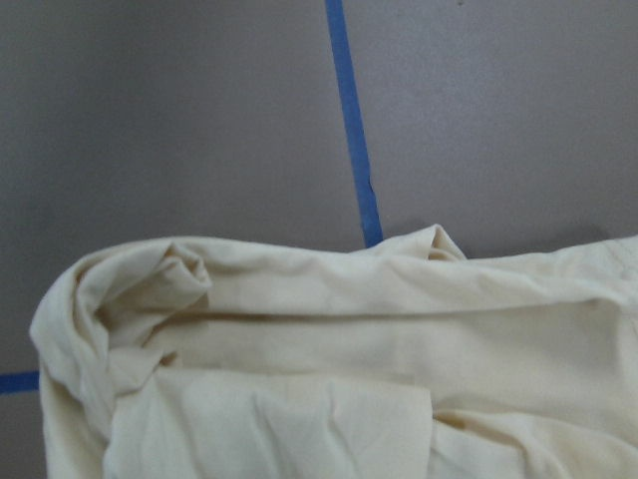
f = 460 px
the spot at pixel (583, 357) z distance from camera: 22.2 cm
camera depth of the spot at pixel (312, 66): 26.6 cm
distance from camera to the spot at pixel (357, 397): 20.0 cm
